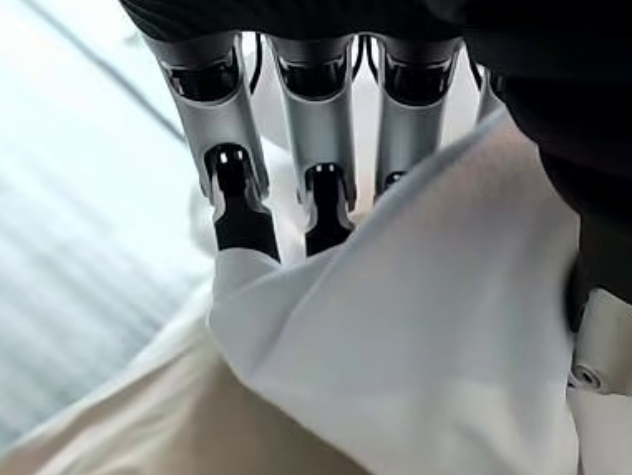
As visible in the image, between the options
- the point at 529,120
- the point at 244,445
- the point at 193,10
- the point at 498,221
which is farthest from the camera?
the point at 244,445

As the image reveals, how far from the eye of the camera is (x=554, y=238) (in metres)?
0.118

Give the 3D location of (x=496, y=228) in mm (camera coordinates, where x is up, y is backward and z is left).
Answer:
(2, -125, -46)

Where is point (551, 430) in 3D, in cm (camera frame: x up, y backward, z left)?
(-4.6, -11.0, -5.6)

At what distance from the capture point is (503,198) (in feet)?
0.414

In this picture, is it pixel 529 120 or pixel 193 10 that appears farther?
pixel 193 10

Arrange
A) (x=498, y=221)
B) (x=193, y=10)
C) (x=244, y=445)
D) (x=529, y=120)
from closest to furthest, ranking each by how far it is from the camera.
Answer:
(x=529, y=120), (x=193, y=10), (x=498, y=221), (x=244, y=445)

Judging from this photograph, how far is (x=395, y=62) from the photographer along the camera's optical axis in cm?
13.3

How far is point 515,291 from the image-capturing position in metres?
0.117

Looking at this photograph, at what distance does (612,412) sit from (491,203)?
0.068m

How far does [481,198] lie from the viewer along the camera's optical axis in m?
0.128

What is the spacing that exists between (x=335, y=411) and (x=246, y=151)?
8.1 cm

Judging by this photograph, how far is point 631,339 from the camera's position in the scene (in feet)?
0.282

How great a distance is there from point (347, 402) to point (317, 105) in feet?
0.271

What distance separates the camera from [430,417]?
0.115 m

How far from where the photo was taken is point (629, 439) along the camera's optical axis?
12.6cm

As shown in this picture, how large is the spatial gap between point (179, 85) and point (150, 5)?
0.134 ft

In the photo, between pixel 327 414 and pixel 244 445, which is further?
pixel 244 445

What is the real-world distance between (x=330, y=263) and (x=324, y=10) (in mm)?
62

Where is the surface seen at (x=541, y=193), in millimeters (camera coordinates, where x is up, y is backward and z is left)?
(11, -123, -57)

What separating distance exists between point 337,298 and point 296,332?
0.014 meters

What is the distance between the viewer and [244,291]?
0.142 metres
